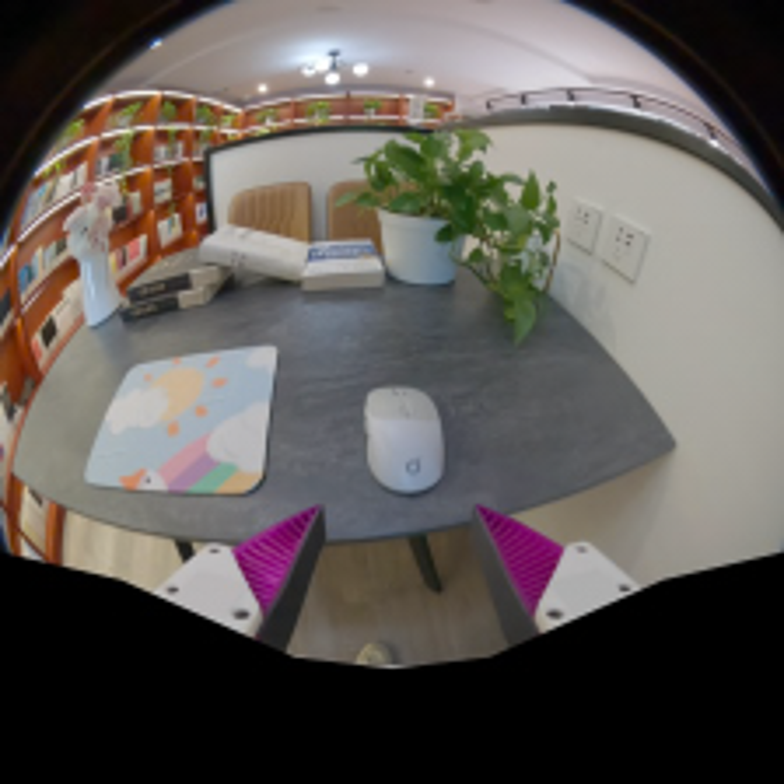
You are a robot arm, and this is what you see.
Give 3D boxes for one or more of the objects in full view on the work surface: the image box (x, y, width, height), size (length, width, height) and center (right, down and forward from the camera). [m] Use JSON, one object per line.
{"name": "white computer mouse", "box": [364, 388, 80, 106], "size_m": [0.087, 0.059, 0.038], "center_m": [0.009, 0.039, 0.252]}

